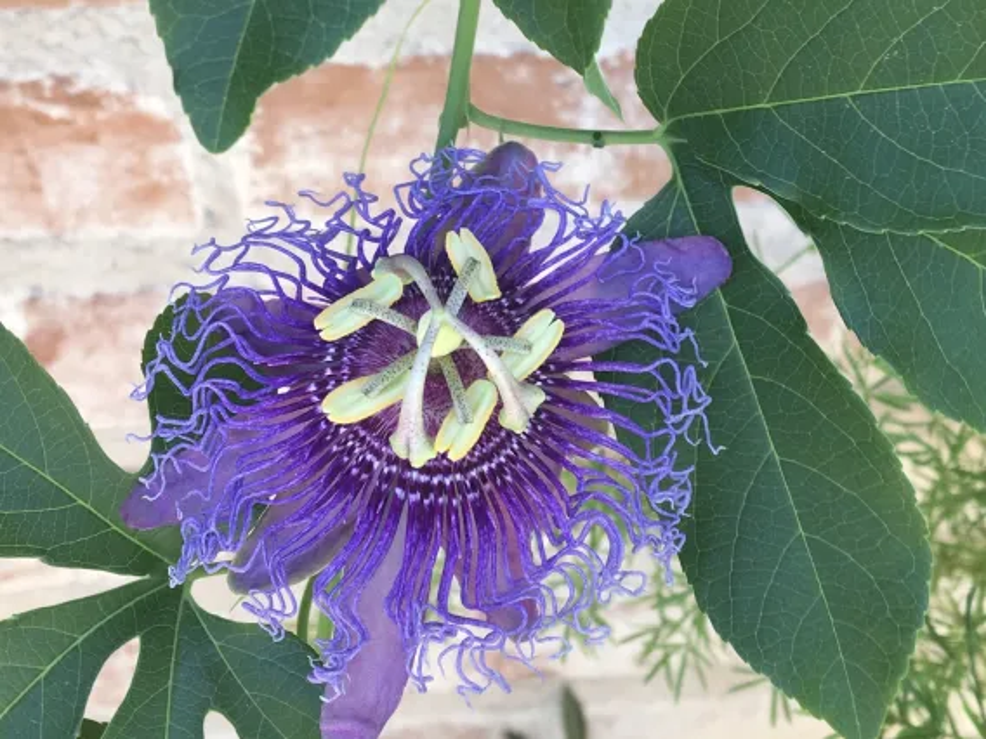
Along whichever side is longest, how long is the plant stem at <563, 132>?
A. 3.0 centimeters
B. 1.7 centimeters
Answer: A.
